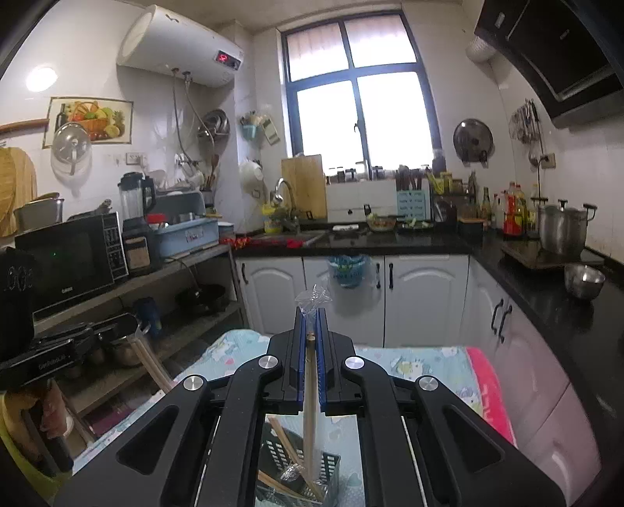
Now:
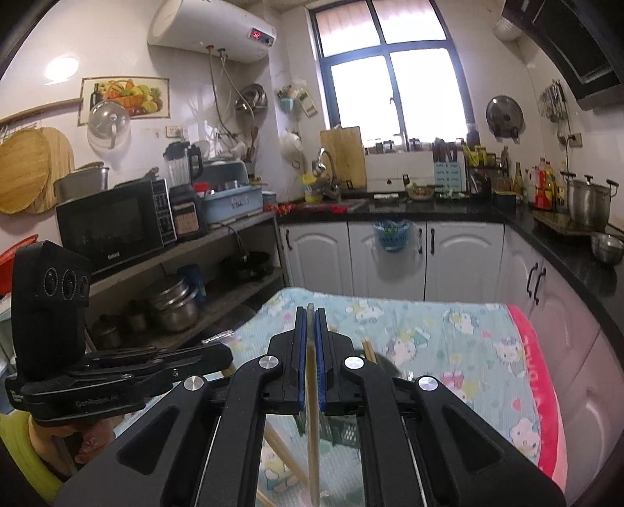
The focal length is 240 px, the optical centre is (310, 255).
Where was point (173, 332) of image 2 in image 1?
[128, 367]
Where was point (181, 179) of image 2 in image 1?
[135, 211]
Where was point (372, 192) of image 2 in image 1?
[332, 222]
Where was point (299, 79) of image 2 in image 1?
[265, 104]
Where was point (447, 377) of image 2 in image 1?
hidden
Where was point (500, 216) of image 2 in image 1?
[465, 248]
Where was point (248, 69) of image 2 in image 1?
[213, 93]
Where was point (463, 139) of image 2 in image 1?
[428, 166]
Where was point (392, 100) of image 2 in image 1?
[356, 126]
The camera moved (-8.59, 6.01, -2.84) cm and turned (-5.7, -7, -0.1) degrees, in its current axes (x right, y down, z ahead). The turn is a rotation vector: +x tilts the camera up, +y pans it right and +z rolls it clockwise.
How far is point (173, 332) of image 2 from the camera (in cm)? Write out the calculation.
Match in image 1: (128, 367)
Lens distortion: too large to triangulate
Estimated depth ≈ 87.4 cm
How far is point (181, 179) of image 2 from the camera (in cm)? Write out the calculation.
Match in image 1: (135, 211)
Lens distortion: too large to triangulate
Estimated depth ≈ 92.0 cm
